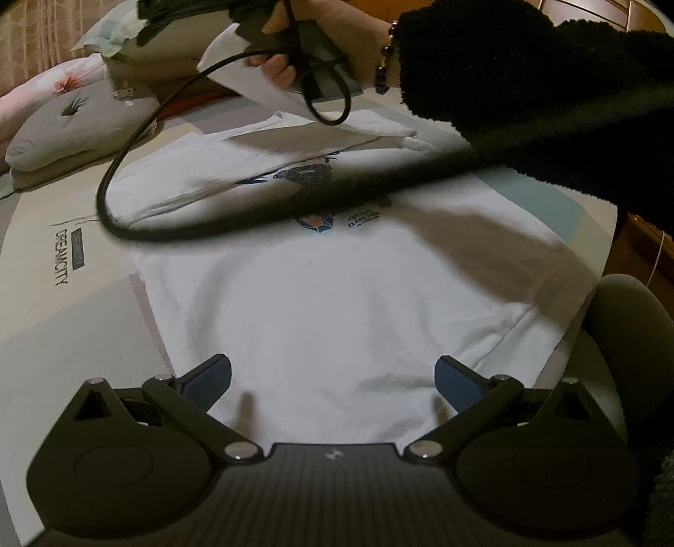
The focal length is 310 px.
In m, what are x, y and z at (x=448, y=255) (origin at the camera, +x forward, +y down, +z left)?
(0.260, -0.025, -0.099)

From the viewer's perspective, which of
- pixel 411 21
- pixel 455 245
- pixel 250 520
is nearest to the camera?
pixel 250 520

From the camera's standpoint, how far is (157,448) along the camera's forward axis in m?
0.055

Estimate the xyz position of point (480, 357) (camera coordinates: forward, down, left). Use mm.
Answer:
(191, 49, -98)

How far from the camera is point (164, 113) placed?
521mm

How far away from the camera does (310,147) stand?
0.383 metres

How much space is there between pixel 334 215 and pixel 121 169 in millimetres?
328

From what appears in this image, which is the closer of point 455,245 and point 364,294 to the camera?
point 364,294

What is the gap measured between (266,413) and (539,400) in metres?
0.133

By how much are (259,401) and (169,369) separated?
0.063 meters

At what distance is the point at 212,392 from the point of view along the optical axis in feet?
0.389

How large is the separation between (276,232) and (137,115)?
384mm

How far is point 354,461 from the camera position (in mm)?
58

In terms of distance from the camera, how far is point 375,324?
0.668 feet

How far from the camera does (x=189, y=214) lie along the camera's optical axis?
27.4cm

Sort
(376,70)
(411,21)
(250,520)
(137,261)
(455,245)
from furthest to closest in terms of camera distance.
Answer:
(455,245) > (137,261) > (376,70) > (411,21) > (250,520)

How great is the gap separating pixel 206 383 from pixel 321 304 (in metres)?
0.111

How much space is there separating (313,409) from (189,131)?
1.623ft

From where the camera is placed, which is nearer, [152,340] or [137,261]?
[152,340]

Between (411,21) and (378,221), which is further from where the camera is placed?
(378,221)

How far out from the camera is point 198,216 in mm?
273

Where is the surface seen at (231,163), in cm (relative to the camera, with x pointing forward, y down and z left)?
(33.3, -14.0, 12.0)

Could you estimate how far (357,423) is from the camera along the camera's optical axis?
0.158 meters
